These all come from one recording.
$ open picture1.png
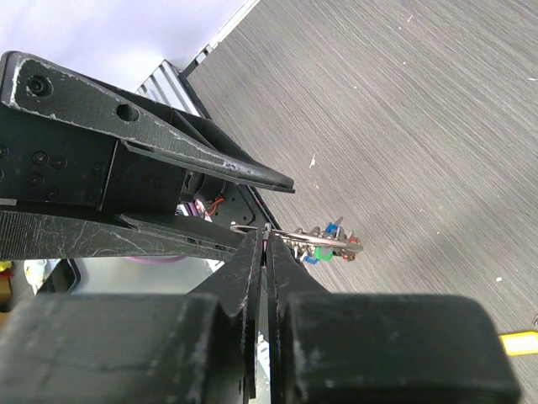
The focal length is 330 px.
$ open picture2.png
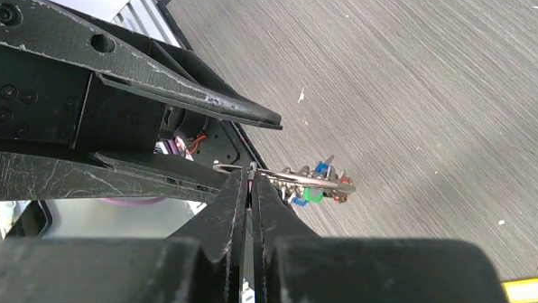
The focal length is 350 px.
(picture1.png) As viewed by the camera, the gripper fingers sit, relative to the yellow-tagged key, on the left.
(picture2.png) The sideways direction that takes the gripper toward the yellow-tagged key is right.
